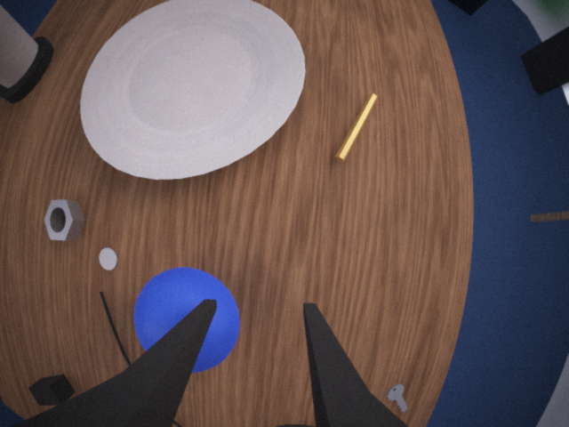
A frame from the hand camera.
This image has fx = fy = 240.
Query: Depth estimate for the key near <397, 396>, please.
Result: 18.3 cm
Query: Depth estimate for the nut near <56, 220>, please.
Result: 14.2 cm
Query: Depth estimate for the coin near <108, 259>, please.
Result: 15.5 cm
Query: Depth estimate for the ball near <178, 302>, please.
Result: 10.9 cm
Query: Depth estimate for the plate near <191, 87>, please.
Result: 17.3 cm
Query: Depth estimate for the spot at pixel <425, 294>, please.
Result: 19.7 cm
